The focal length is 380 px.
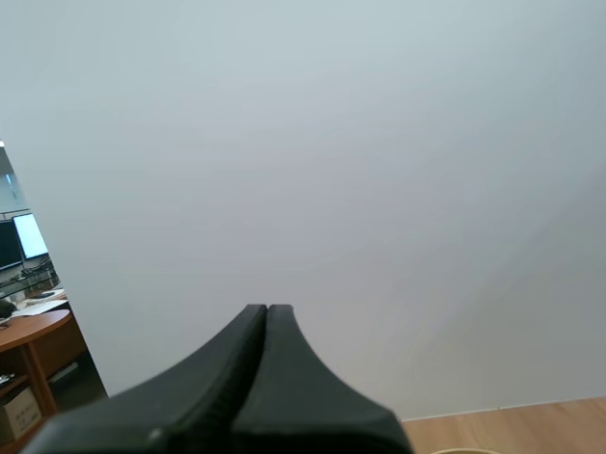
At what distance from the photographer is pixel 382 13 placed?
0.424 metres

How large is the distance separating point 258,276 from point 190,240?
104 mm

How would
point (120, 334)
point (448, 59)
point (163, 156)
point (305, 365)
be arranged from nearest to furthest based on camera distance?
point (305, 365), point (448, 59), point (163, 156), point (120, 334)

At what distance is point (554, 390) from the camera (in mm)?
503

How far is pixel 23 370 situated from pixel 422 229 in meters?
2.099

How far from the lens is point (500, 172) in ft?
1.489

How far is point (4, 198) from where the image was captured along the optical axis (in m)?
2.430

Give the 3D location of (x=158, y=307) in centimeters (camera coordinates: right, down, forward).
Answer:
(-20.9, 11.6, 54.6)

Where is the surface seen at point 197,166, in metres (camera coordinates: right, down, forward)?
(-0.135, -0.078, 0.483)

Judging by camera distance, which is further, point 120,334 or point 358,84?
point 120,334

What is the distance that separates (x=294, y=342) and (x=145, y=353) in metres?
0.554

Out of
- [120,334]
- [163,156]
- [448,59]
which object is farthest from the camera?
[120,334]

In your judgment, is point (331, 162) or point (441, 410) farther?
point (441, 410)

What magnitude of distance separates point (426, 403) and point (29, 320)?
6.406ft

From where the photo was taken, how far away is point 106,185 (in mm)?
502

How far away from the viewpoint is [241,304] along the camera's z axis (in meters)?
0.529

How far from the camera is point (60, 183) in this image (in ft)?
1.663

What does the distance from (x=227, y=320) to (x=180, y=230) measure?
14.4 cm

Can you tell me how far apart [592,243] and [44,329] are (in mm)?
1901

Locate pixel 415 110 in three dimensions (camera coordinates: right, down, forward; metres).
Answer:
(0.134, -0.140, 0.445)

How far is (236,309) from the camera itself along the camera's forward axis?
533 mm

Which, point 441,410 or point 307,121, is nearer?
point 307,121

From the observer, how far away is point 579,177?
445 millimetres
